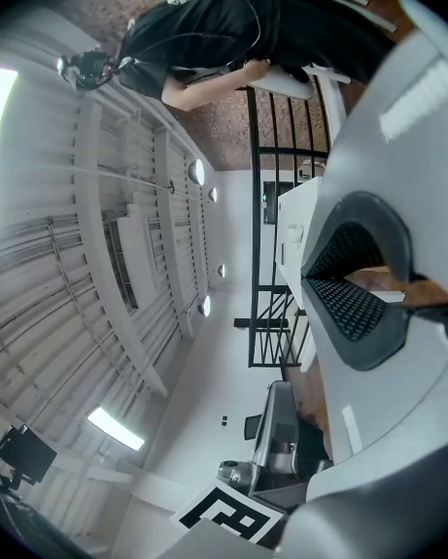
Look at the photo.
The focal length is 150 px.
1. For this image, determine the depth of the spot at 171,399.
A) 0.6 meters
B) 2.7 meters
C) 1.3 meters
B
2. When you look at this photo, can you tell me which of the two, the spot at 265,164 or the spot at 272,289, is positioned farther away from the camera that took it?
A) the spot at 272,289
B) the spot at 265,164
B
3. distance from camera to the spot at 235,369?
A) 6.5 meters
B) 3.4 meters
B
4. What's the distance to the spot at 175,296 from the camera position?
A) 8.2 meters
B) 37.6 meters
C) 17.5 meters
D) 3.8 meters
D
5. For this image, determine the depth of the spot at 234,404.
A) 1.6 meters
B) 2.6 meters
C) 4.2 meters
B
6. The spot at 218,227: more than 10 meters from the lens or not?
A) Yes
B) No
B
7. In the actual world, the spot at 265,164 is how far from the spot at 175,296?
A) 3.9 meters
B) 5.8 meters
B
